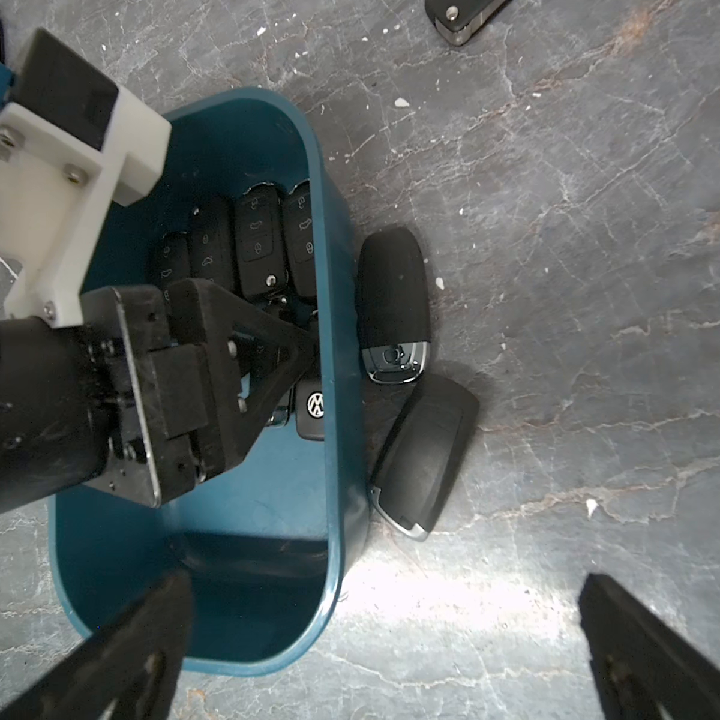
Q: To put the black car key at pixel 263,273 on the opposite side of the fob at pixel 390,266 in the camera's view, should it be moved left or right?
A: right
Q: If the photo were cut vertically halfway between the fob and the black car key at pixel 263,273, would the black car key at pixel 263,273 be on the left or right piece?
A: left
